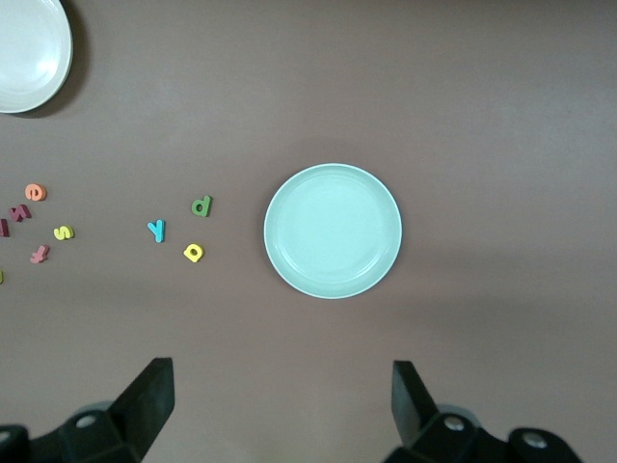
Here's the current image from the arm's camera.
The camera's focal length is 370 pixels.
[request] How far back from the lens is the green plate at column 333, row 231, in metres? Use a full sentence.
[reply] The camera sees the green plate at column 333, row 231 at a depth of 0.560m.
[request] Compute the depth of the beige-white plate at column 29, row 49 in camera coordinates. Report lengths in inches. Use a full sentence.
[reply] Looking through the camera, the beige-white plate at column 29, row 49 is about 20.8in away.
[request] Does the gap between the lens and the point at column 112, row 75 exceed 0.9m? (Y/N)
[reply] N
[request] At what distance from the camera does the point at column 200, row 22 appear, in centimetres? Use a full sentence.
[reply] The point at column 200, row 22 lies at roughly 51.8cm from the camera.
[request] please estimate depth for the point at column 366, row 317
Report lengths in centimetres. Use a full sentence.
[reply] Relative to the camera, the point at column 366, row 317 sits at a depth of 58.6cm.
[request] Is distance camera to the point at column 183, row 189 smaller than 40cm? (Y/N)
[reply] N
